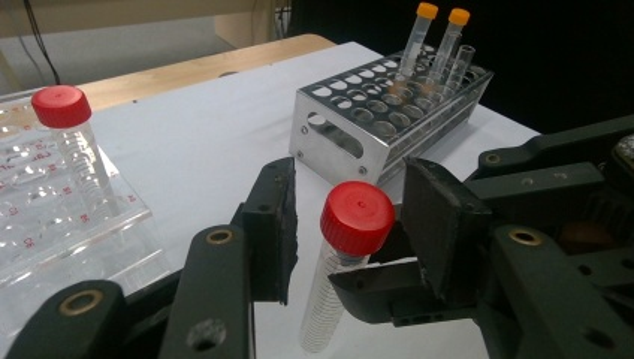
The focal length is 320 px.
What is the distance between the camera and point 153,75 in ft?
1.475

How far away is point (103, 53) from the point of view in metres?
1.797

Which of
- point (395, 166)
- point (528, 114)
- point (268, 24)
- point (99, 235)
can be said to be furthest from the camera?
point (268, 24)

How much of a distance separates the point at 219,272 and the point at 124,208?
142mm

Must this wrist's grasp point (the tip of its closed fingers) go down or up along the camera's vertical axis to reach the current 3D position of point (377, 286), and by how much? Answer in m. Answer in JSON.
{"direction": "down", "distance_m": 0.026}

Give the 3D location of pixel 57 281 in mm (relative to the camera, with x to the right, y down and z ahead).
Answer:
(-131, 53, 164)

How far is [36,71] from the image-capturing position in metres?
1.434

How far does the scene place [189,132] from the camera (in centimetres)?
34.0

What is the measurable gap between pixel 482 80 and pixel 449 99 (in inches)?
3.61

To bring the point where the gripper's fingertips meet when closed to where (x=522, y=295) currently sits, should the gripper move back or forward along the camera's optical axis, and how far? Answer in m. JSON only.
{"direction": "back", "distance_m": 0.060}

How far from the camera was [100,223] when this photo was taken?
0.547 ft

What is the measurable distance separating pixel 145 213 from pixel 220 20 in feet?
7.461

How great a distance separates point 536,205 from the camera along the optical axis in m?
0.108

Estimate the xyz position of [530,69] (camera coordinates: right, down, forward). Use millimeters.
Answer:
(561, -284, 838)

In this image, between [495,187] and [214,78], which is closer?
[495,187]

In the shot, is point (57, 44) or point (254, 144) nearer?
point (254, 144)

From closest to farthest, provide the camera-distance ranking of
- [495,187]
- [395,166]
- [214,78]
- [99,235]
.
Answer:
[495,187]
[99,235]
[395,166]
[214,78]

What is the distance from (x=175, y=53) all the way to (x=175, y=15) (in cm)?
55.5

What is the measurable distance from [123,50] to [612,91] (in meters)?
2.182

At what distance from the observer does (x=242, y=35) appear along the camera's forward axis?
6.511 ft

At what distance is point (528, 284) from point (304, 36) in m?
0.655

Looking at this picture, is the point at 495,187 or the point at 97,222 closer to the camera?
the point at 495,187

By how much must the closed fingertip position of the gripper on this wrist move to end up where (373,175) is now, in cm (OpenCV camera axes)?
(3.9, -0.9, 16.4)

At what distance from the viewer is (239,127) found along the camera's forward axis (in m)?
0.360

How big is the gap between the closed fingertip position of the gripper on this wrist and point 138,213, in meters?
0.124

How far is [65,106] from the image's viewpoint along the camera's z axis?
144 millimetres

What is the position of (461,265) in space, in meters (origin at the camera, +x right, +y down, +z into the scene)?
(0.033, 0.020, 0.072)
